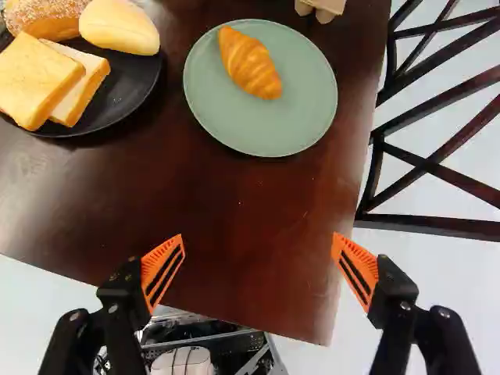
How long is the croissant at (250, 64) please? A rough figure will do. About 0.12 meters
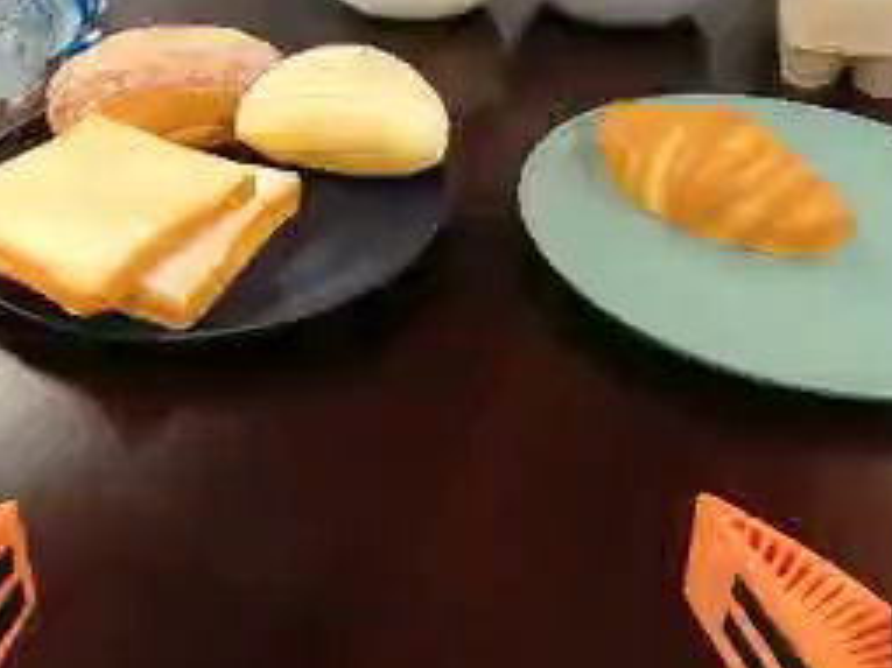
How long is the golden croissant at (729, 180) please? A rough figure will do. About 0.13 meters
